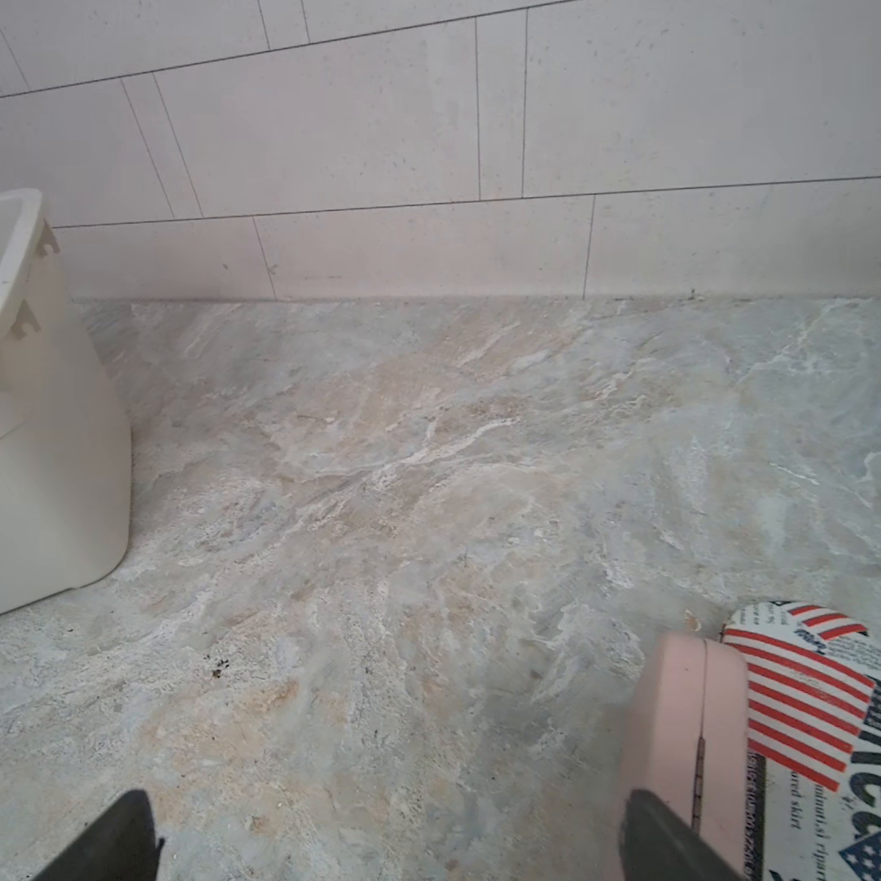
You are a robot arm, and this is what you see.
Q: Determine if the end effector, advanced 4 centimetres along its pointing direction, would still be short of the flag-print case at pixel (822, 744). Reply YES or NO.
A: YES.
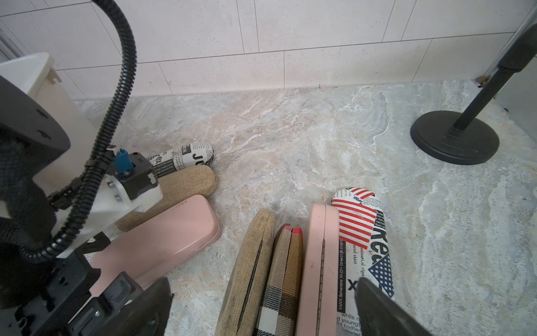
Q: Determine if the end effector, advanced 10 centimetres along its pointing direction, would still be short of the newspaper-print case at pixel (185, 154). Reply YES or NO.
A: YES.
